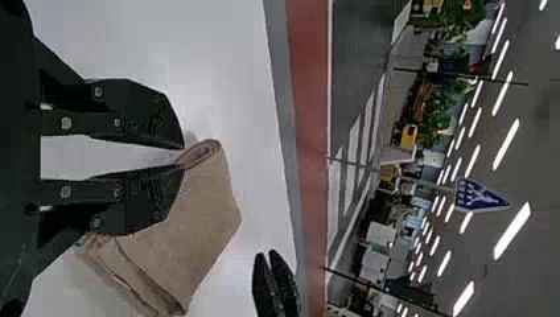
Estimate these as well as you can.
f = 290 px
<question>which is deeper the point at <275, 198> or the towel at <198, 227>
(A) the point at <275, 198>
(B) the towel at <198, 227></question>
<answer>(A) the point at <275, 198></answer>
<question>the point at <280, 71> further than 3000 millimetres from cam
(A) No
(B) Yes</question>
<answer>(A) No</answer>
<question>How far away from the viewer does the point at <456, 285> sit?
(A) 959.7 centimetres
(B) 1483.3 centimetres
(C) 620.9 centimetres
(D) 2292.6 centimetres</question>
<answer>(C) 620.9 centimetres</answer>
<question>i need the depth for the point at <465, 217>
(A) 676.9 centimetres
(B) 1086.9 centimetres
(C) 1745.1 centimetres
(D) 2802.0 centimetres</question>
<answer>(A) 676.9 centimetres</answer>
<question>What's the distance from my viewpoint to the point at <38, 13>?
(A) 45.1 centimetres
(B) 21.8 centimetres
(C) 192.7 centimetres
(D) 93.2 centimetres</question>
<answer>(B) 21.8 centimetres</answer>
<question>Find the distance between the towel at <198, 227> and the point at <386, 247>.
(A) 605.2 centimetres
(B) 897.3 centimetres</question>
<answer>(B) 897.3 centimetres</answer>
